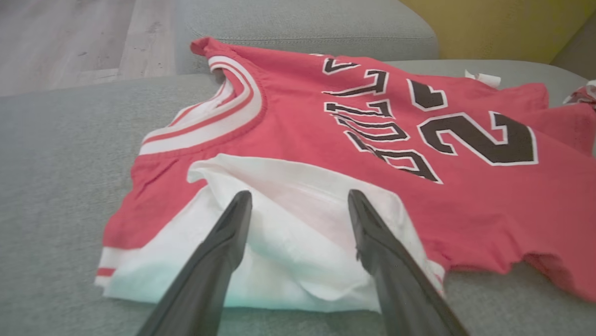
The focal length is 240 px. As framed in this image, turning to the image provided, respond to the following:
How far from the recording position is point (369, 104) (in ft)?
0.73

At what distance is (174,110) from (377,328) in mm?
204

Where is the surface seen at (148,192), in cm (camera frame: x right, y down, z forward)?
(-8.1, 1.3, 13.0)

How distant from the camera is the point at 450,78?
0.27m

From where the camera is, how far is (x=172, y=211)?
0.412 feet

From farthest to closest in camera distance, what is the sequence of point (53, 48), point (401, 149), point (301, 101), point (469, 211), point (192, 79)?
1. point (53, 48)
2. point (192, 79)
3. point (301, 101)
4. point (401, 149)
5. point (469, 211)

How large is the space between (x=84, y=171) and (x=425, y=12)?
0.79 meters

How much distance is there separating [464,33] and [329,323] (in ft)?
2.27

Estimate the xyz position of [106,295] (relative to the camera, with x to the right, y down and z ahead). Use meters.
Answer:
(-0.082, 0.055, 0.098)

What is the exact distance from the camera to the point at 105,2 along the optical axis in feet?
4.25

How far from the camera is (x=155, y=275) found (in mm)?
97

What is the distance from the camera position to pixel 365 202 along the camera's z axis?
0.308 ft

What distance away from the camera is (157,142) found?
0.15 m

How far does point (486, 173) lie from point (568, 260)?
0.07 meters

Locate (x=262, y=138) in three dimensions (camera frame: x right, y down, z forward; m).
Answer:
(-0.024, -0.020, 0.166)

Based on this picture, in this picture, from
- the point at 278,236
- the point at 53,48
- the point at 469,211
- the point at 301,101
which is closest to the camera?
the point at 278,236

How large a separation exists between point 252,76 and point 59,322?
200 millimetres

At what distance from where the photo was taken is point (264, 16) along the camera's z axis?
0.43 meters

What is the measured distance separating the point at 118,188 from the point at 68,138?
0.234 ft

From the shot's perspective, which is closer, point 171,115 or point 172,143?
point 172,143

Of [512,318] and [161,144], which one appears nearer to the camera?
[512,318]

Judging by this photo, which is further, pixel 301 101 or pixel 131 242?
pixel 301 101

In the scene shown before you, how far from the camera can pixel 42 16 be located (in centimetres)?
113.6
